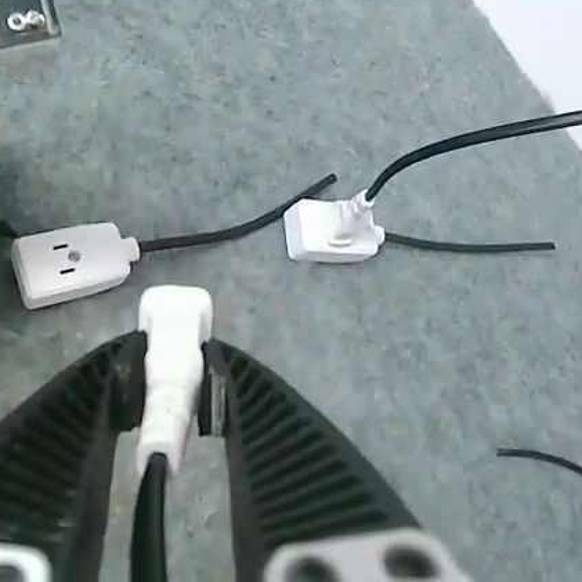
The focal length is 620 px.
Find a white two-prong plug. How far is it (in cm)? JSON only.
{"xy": [336, 232], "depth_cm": 33.6}
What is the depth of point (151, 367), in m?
0.124
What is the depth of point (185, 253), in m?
0.325
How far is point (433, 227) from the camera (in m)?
0.392
